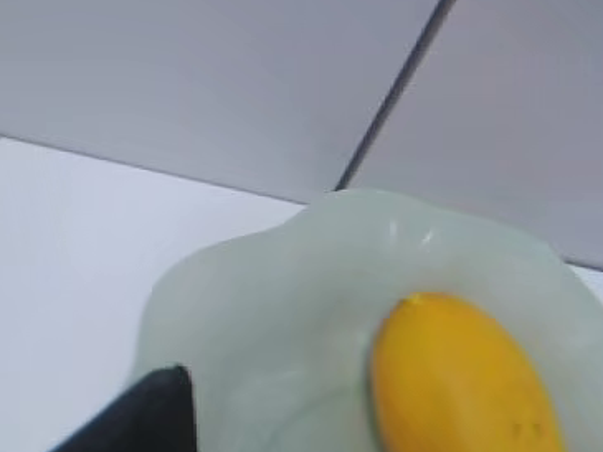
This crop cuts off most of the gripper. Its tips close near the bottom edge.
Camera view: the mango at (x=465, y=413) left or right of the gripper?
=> right
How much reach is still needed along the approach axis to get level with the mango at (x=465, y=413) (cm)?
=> 13.9 cm
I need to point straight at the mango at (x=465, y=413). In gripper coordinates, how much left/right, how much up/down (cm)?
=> 2.2 cm to the right; 9.1 cm down
